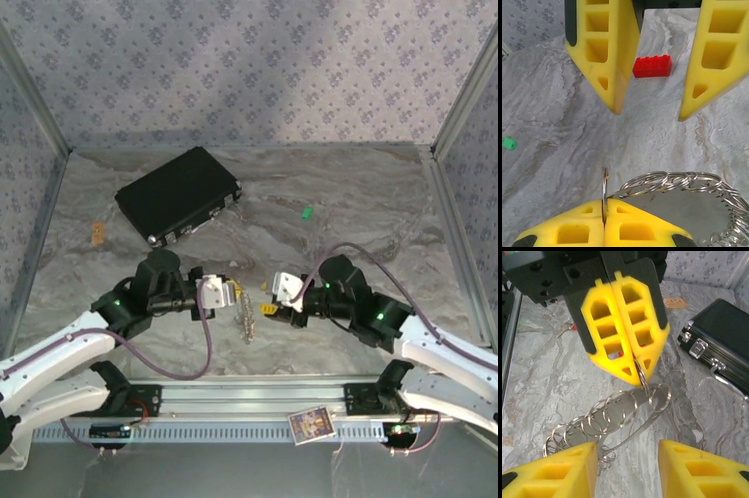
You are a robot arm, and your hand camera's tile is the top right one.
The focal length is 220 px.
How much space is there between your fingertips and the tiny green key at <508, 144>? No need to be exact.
From the end effector fingertips to the tiny green key at <508, 144> it is 16 inches.
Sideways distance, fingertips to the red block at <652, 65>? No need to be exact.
To be in line with the red block at <652, 65>, the fingertips should slide 3 inches to the right.
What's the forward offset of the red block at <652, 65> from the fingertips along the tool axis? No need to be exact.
The approach depth from the fingertips to the red block at <652, 65> is about 12 inches.
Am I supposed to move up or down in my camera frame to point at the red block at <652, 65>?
Going by the hand-eye camera, the hand must shift toward the red block at <652, 65> up.
